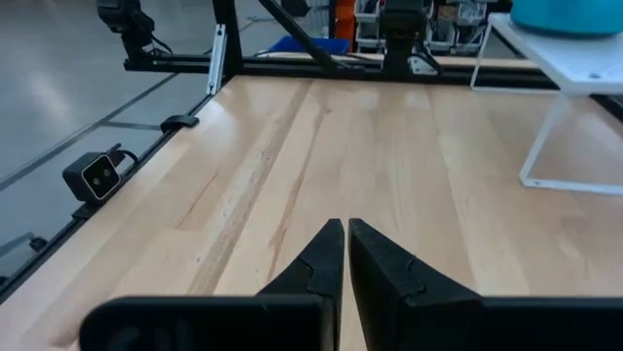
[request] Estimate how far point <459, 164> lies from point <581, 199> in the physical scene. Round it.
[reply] roughly 0.14 m
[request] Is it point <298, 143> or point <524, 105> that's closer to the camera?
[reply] point <298, 143>
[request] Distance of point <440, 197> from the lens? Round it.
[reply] roughly 0.38 m
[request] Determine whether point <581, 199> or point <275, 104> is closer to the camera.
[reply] point <581, 199>
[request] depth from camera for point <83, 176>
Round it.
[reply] roughly 0.35 m
